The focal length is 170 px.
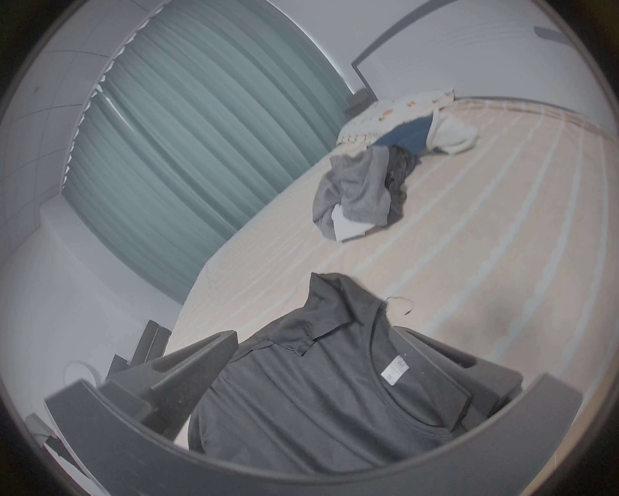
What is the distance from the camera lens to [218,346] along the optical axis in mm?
70

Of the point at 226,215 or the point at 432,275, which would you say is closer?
the point at 432,275

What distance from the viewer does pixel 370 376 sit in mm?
168

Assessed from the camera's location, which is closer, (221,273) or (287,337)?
(287,337)

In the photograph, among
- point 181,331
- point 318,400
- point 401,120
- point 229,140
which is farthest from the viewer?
point 229,140

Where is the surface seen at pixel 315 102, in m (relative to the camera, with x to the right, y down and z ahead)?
(0.054, -1.259, 1.167)

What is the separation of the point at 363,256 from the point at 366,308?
0.115 m

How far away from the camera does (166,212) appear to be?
139.9 cm

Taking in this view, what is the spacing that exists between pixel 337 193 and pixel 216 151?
1.400 metres

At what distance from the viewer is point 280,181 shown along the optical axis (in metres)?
1.463

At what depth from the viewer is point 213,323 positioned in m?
0.525

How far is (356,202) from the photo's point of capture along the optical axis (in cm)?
30.6

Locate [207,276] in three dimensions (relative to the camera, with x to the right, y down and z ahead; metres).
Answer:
(-0.691, 0.195, 1.029)

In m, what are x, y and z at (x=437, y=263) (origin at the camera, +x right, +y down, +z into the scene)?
(0.186, 0.022, 0.205)

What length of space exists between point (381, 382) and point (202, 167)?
176.4 cm

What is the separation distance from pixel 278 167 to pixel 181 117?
1.010 metres

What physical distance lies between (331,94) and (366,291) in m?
1.685

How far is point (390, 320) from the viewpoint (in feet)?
0.659

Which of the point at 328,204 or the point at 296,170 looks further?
the point at 296,170

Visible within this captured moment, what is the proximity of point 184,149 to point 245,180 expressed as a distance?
652 mm

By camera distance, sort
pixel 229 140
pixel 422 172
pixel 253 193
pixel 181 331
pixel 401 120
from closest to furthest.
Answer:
1. pixel 422 172
2. pixel 401 120
3. pixel 181 331
4. pixel 229 140
5. pixel 253 193

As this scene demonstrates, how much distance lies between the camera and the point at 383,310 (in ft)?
0.701

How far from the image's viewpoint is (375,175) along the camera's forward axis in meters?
0.299
